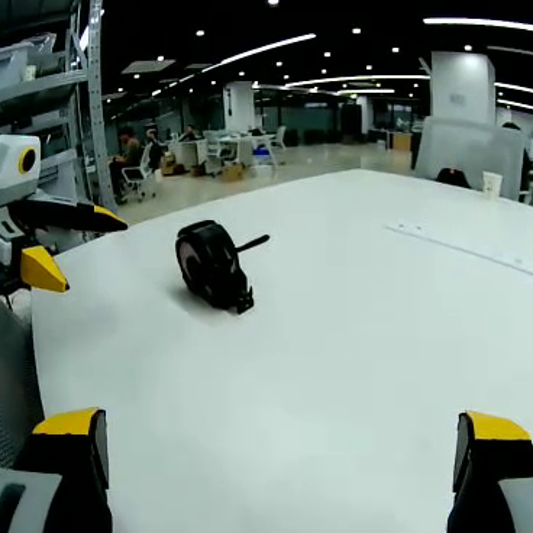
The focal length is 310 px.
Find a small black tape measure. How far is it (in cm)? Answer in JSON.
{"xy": [215, 265], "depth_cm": 31.4}
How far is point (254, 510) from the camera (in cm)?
13.6
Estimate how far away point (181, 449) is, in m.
0.174
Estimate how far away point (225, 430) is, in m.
0.191
